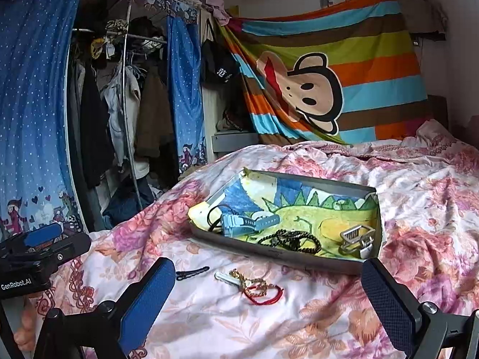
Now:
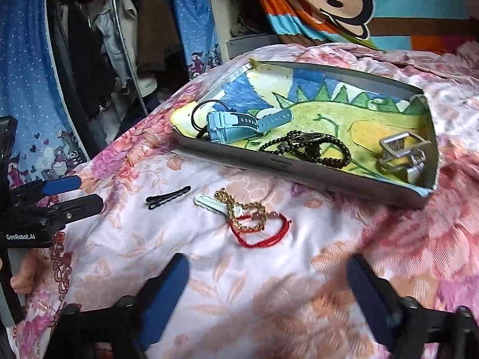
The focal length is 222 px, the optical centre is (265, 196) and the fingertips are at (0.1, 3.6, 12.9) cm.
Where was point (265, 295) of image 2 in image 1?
[273, 330]
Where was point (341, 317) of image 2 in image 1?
[323, 334]
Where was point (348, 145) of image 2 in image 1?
[319, 238]
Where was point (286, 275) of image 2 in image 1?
[284, 320]
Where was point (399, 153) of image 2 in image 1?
[354, 240]
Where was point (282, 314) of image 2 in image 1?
[288, 335]
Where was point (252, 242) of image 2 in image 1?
[260, 302]
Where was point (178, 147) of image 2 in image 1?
[191, 236]
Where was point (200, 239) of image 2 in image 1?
[222, 301]
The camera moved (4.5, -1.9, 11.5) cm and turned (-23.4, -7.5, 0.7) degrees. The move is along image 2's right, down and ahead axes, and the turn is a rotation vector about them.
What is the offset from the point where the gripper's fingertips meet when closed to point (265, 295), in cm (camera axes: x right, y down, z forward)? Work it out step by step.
Same point in image 1: (273, 330)
Lens distortion: too large to triangulate
Estimated depth ≈ 16.4 cm
Right of the camera ≈ 0.0 cm
Down from the camera ≈ 7.9 cm
From the fingertips = (right, down, depth) − fingertips = (0.0, 7.9, 16.4) − (0.1, 3.6, 12.9) = (-0.1, 4.3, 3.5) cm
If I closed now, would that point be between the fingertips? no
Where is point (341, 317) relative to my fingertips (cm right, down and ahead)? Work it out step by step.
Same point in image 1: (323, 334)
Lens distortion: too large to triangulate
Estimated depth ≈ 11.8 cm
Right of the camera ≈ 4.8 cm
Down from the camera ≈ 7.6 cm
From the fingertips = (right, down, depth) − fingertips = (4.8, 7.6, 11.8) − (0.1, 3.6, 12.9) = (4.7, 4.0, -1.1) cm
If I closed now, would that point be between the fingertips? no
